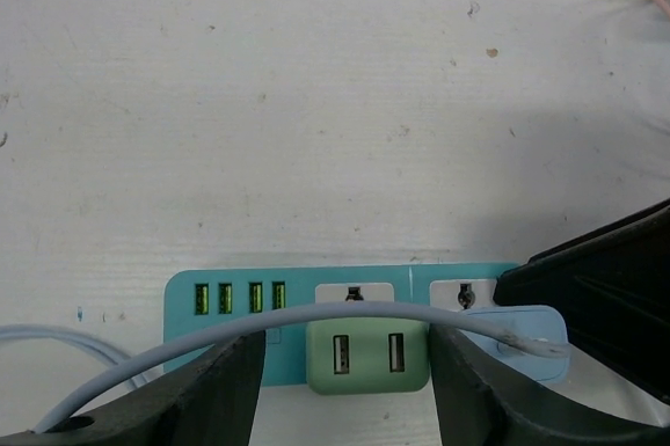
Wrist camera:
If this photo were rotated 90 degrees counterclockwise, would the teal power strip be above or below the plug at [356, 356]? below
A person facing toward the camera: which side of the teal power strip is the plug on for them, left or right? left
